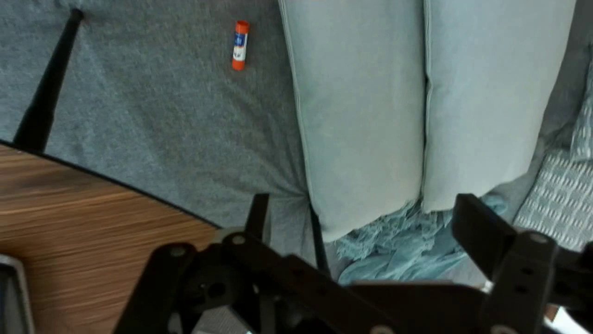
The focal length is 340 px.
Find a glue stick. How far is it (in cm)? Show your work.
Pixel: (240, 45)
Edge pixels: (237, 70), (243, 20)
Apparent span = √((243 - 237)² + (70 - 20)²) = 50 px
Actual span ≈ 11.1 cm
Depth = focal length · actual span / apparent span = 340 · 11.1 / 50 = 75.5 cm
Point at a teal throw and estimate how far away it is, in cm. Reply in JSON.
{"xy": [403, 250], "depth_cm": 115.4}
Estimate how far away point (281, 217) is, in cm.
103.2
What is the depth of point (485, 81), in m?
0.76
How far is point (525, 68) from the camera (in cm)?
78.2
